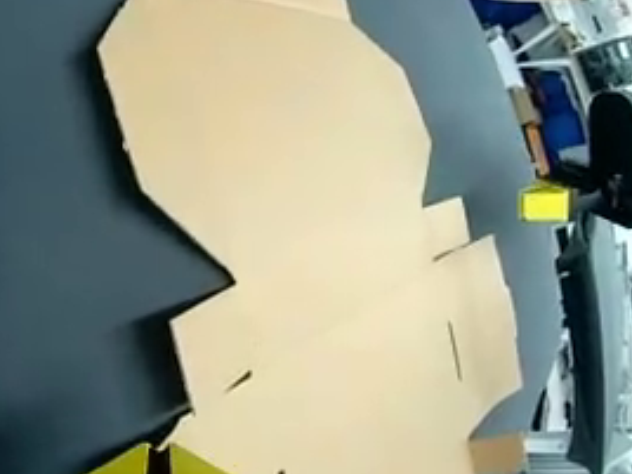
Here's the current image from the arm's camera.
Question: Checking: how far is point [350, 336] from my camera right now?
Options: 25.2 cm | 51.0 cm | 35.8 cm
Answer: 25.2 cm

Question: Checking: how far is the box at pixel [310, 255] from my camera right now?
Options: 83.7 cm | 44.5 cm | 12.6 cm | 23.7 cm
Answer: 23.7 cm

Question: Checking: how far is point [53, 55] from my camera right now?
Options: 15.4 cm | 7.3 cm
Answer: 15.4 cm

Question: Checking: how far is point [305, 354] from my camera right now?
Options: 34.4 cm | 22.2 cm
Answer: 22.2 cm

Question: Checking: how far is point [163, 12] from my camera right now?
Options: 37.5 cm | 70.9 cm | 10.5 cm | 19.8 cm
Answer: 19.8 cm

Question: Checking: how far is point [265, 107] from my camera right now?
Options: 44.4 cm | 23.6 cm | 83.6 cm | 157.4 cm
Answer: 23.6 cm

